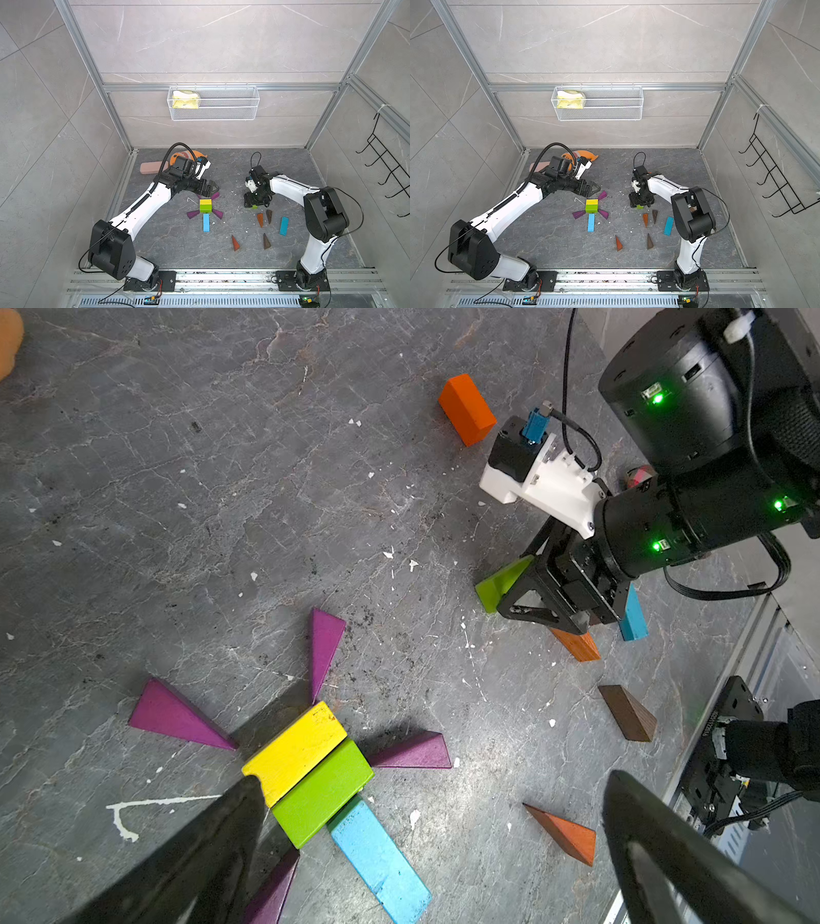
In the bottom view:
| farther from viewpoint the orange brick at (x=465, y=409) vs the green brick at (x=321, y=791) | The orange brick. |
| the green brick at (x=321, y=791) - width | 3 cm. |
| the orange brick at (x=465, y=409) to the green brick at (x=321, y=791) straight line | 35 cm. |
